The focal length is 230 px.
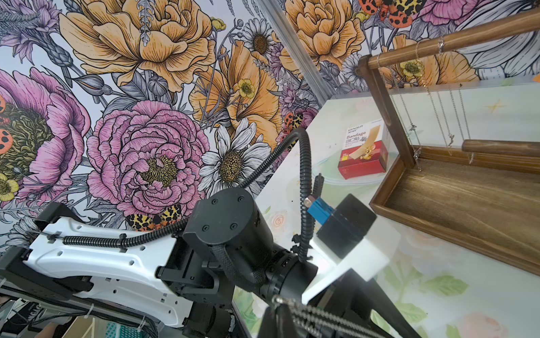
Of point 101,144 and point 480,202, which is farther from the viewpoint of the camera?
point 101,144

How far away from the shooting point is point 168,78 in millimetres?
686

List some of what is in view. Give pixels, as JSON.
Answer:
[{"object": "silver necklace", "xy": [337, 323]}]

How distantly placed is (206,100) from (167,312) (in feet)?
1.827

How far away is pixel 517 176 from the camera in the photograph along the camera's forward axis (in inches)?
13.72

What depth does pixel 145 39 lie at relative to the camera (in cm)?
64.5

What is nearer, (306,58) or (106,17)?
(106,17)

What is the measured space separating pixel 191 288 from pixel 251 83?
0.681 metres

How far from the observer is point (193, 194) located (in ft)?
2.539

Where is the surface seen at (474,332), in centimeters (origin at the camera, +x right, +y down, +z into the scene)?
(27.1, 20.1, 27.9)

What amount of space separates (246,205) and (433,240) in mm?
354

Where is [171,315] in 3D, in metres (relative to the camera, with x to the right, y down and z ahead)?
(-0.185, 0.260, 0.419)

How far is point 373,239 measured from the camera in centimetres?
14.0

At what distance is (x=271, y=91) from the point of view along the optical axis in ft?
2.774

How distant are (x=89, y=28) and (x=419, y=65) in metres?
0.827

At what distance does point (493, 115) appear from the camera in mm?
432

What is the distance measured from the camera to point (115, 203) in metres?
0.671
